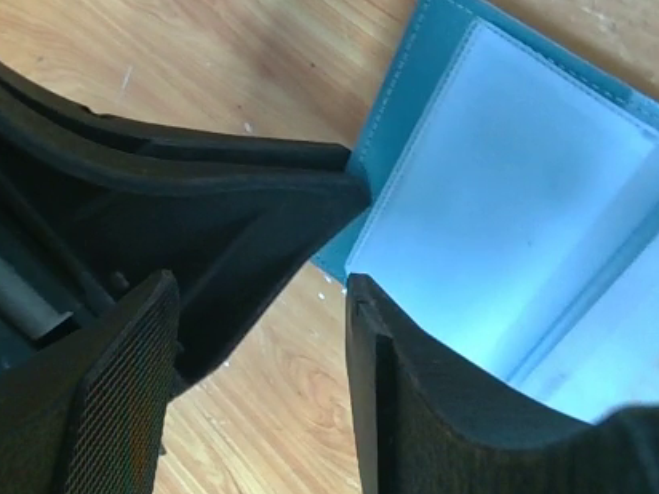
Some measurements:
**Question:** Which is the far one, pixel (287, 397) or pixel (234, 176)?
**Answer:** pixel (287, 397)

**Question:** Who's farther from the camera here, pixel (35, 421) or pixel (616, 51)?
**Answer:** pixel (616, 51)

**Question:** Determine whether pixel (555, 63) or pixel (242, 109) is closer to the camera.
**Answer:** pixel (555, 63)

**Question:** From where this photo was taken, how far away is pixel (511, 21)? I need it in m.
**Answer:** 0.176

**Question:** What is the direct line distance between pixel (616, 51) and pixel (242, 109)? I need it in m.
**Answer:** 0.127

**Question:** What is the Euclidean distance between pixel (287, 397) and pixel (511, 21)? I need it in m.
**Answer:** 0.164

